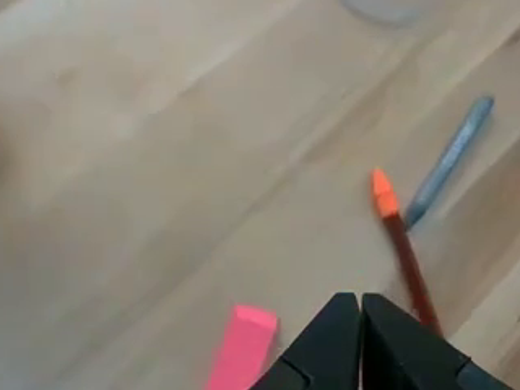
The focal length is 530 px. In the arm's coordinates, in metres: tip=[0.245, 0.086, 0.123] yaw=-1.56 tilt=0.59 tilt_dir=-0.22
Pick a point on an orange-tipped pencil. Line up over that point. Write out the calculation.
Orange-tipped pencil: pixel (405, 249)
Where the gripper would land: (297, 338)
Error right in the picture: about 0.052 m
Error up in the picture: about 0.043 m
Picture right, in the arm's axes = (cos(yaw), sin(yaw)) = (cos(-1.56), sin(-1.56)) = (0.011, -1.000)
Picture up, in the arm's axes = (-sin(yaw), cos(yaw)) = (1.000, 0.011)
Move = error right * picture right + error up * picture up = 0.052 * (0.011, -1.000) + 0.043 * (1.000, 0.011) = (0.044, -0.052) m
Target = tip + move = (0.245, 0.086) + (0.044, -0.052) = (0.289, 0.034) m
Length of the move = sqrt(0.044^2 + (-0.052)^2) = 0.068 m
Lined up before the move (within 0.02 m)? 0.068 >= 0.02, so no
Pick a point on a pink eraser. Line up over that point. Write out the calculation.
Pink eraser: pixel (238, 358)
Where the gripper would land: (297, 338)
Error right in the picture: about -0.027 m
Error up in the picture: about -0.009 m
Picture right, in the arm's axes = (cos(yaw), sin(yaw)) = (cos(-1.56), sin(-1.56)) = (0.011, -1.000)
Picture up, in the arm's axes = (-sin(yaw), cos(yaw)) = (1.000, 0.011)
Move = error right * picture right + error up * picture up = -0.027 * (0.011, -1.000) + (-0.009) * (1.000, 0.011) = (-0.009, 0.027) m
Target = tip + move = (0.245, 0.086) + (-0.009, 0.027) = (0.236, 0.113) m
Length of the move = sqrt((-0.009)^2 + 0.027^2) = 0.028 m
Lined up before the move (within 0.02 m)? 0.028 >= 0.02, so no
